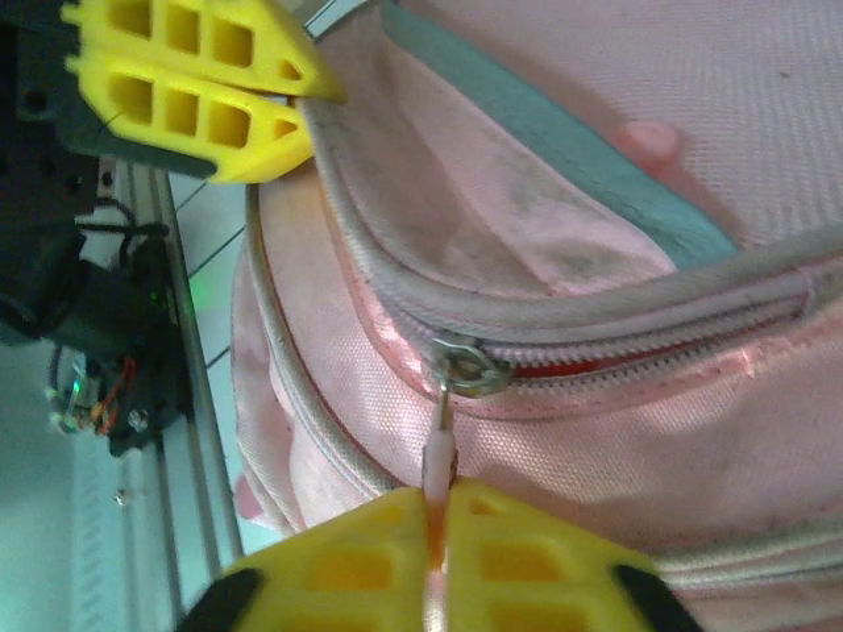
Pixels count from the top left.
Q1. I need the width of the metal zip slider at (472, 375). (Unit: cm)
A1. The metal zip slider at (472, 375): about 1.5 cm.

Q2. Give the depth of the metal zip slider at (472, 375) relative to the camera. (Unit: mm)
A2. Depth: 102 mm.

